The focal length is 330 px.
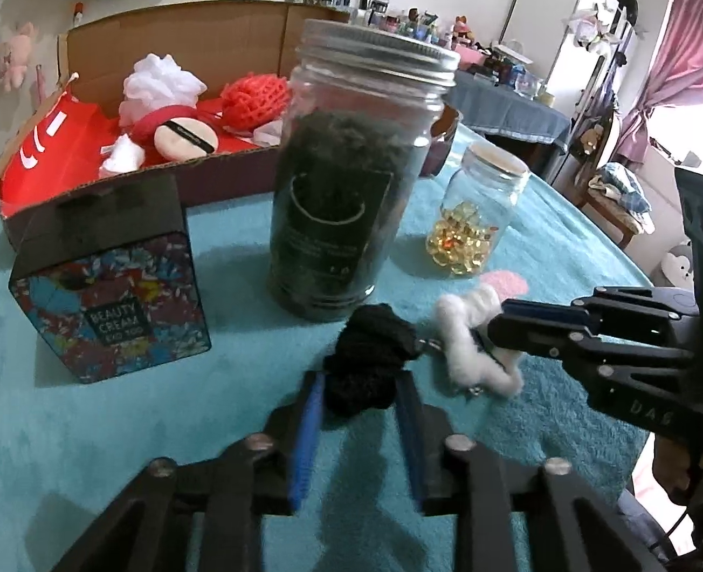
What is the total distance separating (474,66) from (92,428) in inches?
66.36

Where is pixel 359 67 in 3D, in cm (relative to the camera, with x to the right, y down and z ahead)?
(0.2, -6.4, 8.1)

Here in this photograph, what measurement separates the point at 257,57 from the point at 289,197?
0.358 meters

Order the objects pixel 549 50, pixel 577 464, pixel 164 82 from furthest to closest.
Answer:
pixel 549 50 > pixel 164 82 > pixel 577 464

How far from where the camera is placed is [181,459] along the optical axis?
3.93 inches

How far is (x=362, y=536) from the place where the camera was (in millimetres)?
94

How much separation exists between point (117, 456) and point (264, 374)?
0.074 m

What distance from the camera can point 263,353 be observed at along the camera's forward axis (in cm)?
14.0

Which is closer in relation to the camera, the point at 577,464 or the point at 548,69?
the point at 577,464

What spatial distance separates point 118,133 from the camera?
0.868 ft

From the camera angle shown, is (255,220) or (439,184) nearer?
(255,220)

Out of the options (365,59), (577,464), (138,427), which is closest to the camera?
(365,59)

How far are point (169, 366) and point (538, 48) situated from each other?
2.081 m

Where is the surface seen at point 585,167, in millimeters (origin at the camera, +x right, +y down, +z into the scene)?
(1456, -761, 1595)

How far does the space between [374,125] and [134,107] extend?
0.979 ft

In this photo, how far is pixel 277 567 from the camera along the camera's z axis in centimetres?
8.0

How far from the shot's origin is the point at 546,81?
130.4 centimetres

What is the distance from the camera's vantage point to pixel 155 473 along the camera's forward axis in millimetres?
60

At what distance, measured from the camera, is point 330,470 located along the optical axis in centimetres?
11.1

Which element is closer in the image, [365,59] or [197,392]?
[365,59]

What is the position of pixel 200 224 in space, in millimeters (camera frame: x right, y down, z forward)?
(-95, -39, 191)

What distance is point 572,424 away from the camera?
0.461 ft

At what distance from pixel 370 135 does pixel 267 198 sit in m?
0.140
